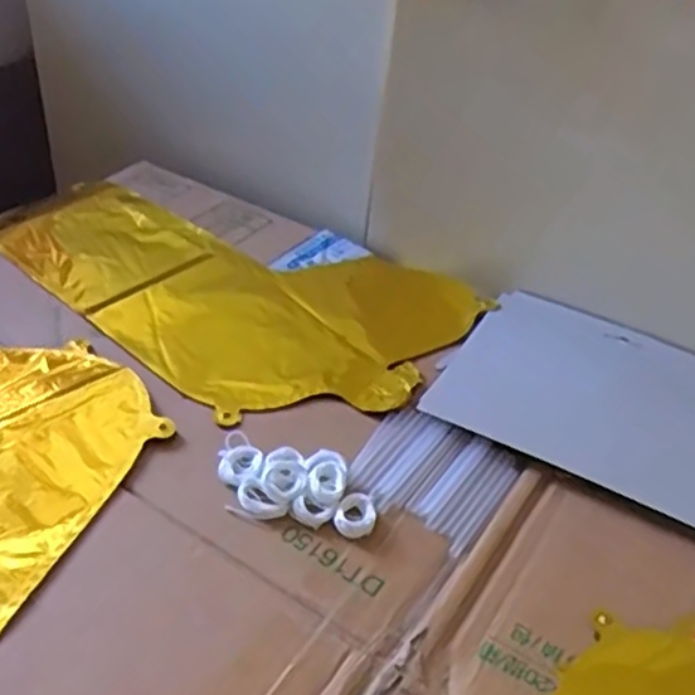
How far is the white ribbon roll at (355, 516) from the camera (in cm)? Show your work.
Edge pixels: (355, 492), (355, 540)
Real span ≈ 2.7 cm
Span in pixels = 540 - 492 = 48 px
Focal length ≈ 820 px
Distance from the camera = focal length * real span / span in pixels = 820 * 2.7 / 48 = 46.1 cm
